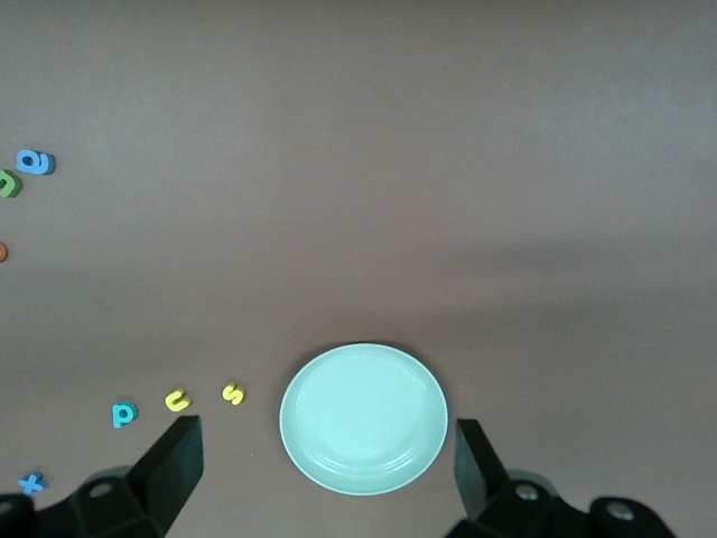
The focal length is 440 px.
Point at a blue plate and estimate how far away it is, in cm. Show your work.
Location: (364, 411)
Endpoints: (280, 419), (447, 419)
Apparent span = 447 - 280 = 167 px
Real span: about 19.7 cm
Distance = focal length * real span / apparent span = 440 * 19.7 / 167 = 51.9 cm
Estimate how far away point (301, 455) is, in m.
0.525
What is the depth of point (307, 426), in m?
0.528
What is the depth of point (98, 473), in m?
0.545
